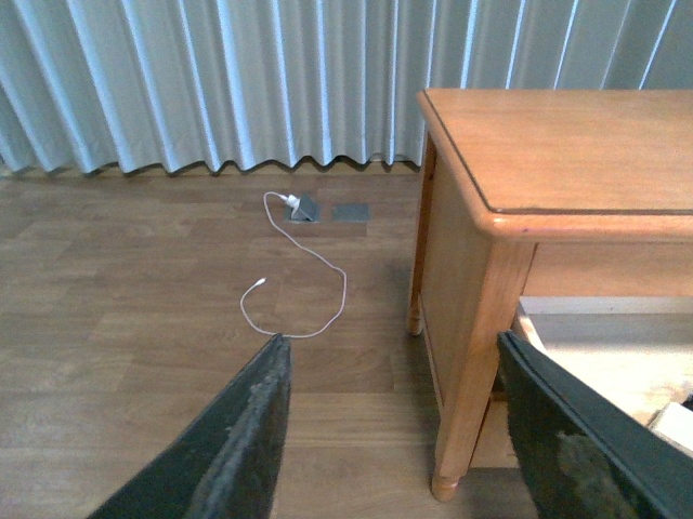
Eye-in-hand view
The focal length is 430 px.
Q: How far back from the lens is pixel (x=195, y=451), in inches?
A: 2.5 in
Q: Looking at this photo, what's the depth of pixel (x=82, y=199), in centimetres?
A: 157.0 cm
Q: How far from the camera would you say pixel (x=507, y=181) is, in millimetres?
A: 394 mm
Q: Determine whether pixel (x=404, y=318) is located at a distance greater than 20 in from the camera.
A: yes
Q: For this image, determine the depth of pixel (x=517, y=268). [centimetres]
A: 38.1 cm
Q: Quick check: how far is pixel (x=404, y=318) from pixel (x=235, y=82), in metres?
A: 1.084 m
